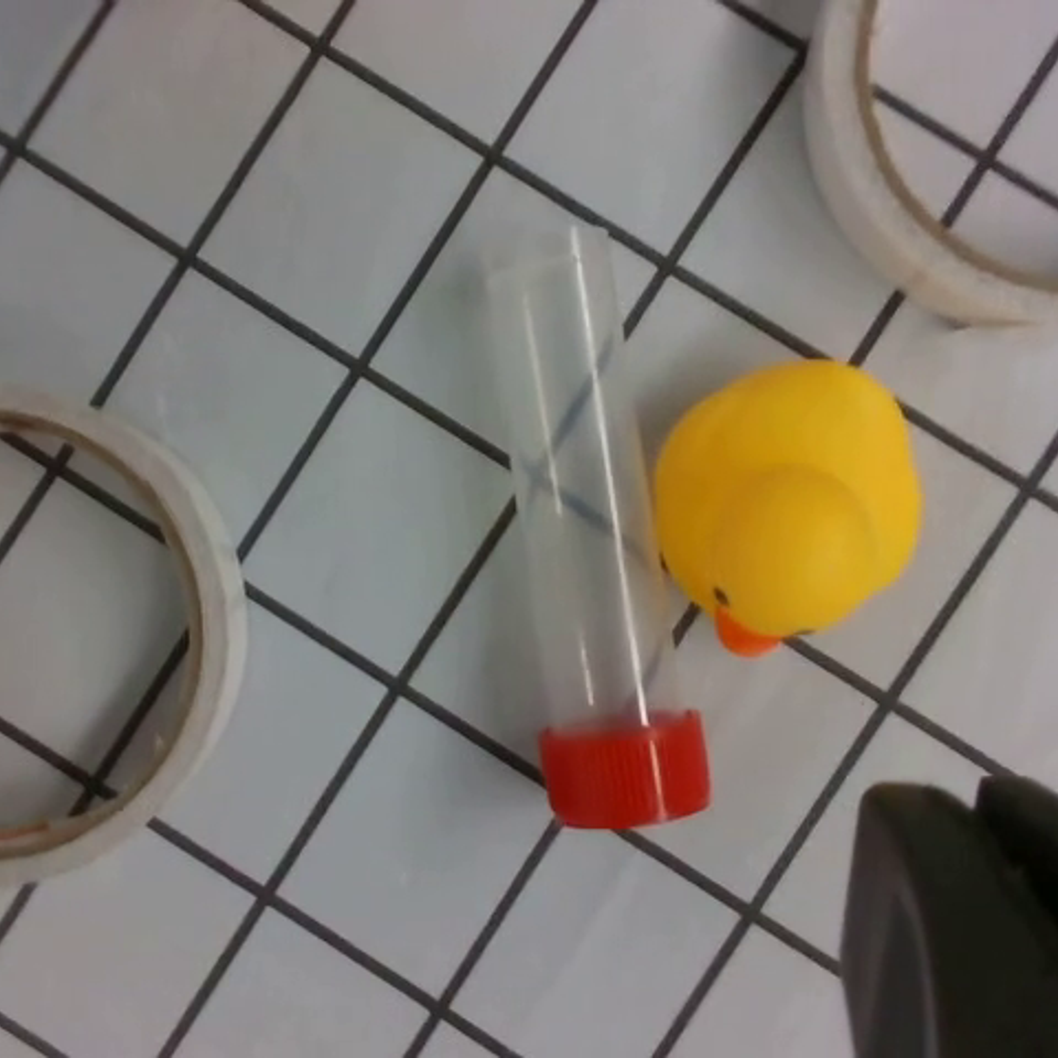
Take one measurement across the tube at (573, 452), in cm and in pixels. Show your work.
Actual span: about 11.1 cm
Endpoints: (539, 235), (634, 827)
Span in the image = sqrt((634 - 539)^2 + (827 - 235)^2) = 600 px
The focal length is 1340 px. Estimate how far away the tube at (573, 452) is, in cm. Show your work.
Depth = focal length * actual span / span in the image = 1340 * 11.1 / 600 = 24.8 cm
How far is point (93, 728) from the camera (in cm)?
25.6
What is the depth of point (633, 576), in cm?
23.6
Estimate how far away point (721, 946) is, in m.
0.250
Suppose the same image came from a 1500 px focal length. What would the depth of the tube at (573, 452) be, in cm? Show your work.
Depth = focal length * actual span / span in the image = 1500 * 11.1 / 600 = 27.8 cm
